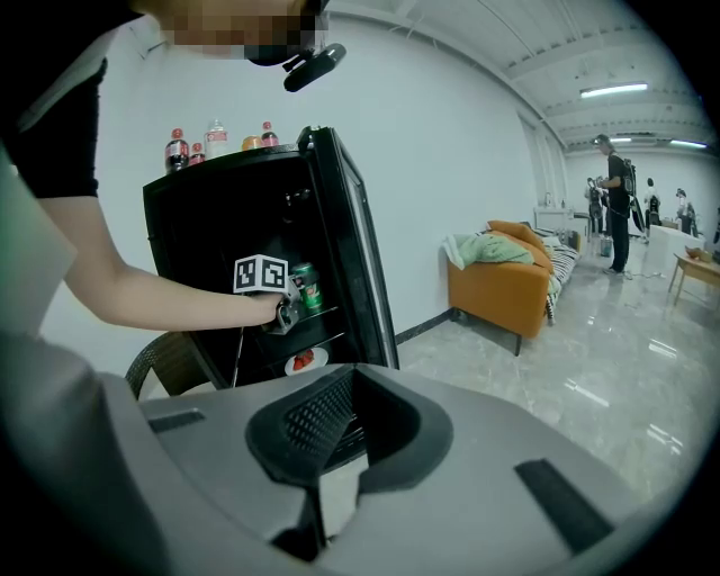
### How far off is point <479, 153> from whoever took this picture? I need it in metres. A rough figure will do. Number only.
1.12

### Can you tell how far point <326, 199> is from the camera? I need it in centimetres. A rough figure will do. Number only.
30

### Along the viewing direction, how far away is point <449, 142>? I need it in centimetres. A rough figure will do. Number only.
99

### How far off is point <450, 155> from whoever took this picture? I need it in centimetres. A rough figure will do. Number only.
102

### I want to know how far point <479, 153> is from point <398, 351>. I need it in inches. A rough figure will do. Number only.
72

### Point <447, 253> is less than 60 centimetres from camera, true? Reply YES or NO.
NO

